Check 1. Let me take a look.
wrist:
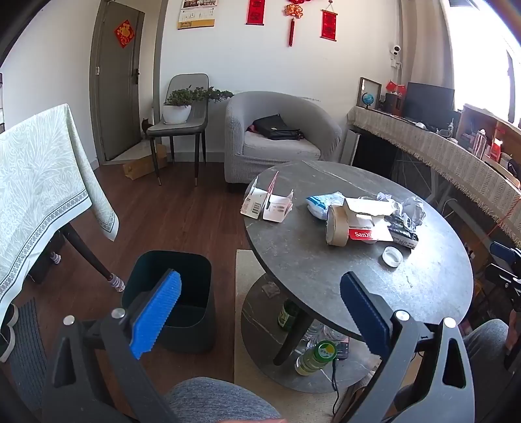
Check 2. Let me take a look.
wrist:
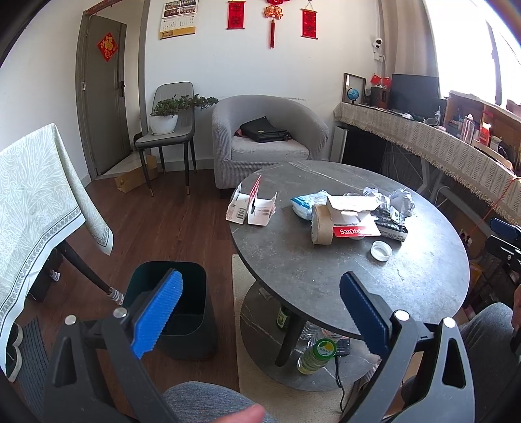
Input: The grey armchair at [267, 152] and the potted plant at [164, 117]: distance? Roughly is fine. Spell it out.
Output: Seventy-six centimetres
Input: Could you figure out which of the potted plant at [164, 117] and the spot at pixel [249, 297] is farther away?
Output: The potted plant at [164, 117]
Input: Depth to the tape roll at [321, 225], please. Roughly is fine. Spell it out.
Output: Twenty-three centimetres
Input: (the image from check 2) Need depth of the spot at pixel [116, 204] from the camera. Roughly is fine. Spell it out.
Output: One hundred twenty-five centimetres
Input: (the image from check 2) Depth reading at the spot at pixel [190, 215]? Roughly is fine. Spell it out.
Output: One hundred eighteen centimetres
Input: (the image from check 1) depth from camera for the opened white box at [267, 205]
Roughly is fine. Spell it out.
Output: Twenty-eight centimetres
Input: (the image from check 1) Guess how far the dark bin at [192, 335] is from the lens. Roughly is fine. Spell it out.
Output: Thirty-eight centimetres
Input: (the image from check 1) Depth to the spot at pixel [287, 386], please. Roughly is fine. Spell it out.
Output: Thirty-six centimetres
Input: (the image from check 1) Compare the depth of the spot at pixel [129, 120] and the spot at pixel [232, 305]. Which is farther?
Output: The spot at pixel [129, 120]
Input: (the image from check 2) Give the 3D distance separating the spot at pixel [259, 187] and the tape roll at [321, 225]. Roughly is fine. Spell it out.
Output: Seventeen centimetres
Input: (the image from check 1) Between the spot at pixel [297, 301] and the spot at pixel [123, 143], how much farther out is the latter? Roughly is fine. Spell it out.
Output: One hundred seventy-eight centimetres
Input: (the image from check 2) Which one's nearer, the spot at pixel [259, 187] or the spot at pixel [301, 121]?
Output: The spot at pixel [259, 187]
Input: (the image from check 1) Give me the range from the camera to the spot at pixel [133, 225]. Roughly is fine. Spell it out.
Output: Ninety-eight centimetres
